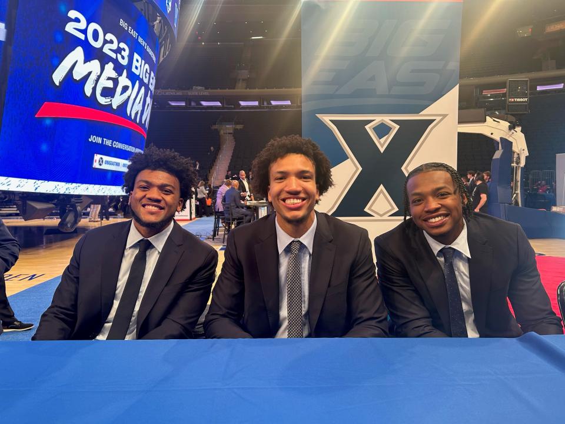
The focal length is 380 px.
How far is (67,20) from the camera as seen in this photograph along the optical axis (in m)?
5.55

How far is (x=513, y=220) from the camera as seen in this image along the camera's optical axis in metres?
7.92

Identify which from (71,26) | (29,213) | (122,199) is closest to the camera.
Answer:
(71,26)

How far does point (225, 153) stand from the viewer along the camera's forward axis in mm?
20938

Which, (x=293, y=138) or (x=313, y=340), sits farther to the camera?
(x=293, y=138)

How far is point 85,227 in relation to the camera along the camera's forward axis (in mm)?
10352

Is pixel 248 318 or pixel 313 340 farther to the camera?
pixel 248 318

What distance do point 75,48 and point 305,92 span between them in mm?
4792

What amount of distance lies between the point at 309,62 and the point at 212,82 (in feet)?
68.4

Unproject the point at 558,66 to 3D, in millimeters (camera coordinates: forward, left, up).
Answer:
(17734, -12906, 6776)

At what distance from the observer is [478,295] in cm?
157

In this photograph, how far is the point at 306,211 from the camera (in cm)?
161

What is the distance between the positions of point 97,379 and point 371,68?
2447 millimetres

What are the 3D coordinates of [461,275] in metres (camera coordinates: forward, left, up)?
(1.61, -0.76, -0.27)

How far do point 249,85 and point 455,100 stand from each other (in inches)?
806

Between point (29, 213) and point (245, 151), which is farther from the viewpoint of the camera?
point (245, 151)

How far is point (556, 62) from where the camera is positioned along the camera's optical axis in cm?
1783

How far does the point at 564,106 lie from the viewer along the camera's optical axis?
691 inches

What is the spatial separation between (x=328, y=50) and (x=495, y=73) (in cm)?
1978

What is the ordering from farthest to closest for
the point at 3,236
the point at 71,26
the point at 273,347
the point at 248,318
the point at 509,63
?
the point at 509,63 > the point at 71,26 > the point at 3,236 > the point at 248,318 > the point at 273,347

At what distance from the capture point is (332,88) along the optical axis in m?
2.62

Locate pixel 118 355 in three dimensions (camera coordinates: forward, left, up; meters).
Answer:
(0.96, 0.41, -0.36)

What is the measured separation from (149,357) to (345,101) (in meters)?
2.17
